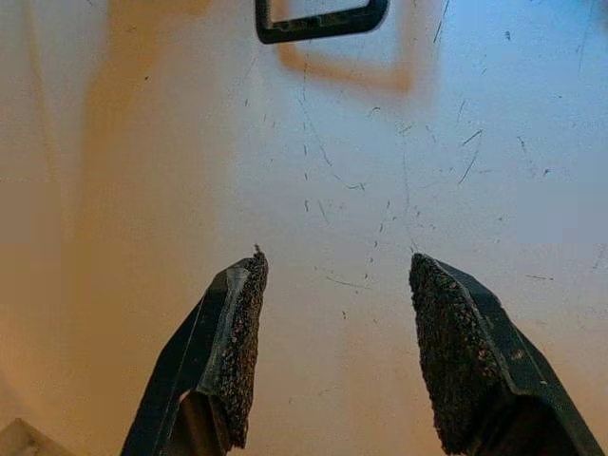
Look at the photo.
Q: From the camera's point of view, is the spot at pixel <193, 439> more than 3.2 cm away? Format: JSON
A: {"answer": true}
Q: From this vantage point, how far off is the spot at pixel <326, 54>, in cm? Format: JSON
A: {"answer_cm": 16.6}
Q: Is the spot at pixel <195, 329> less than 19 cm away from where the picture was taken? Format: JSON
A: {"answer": true}
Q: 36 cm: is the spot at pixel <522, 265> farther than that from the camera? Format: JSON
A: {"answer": false}
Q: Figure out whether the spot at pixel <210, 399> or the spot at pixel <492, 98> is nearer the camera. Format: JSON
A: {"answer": "spot at pixel <210, 399>"}
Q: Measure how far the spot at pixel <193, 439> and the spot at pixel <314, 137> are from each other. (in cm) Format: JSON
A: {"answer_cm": 14.0}
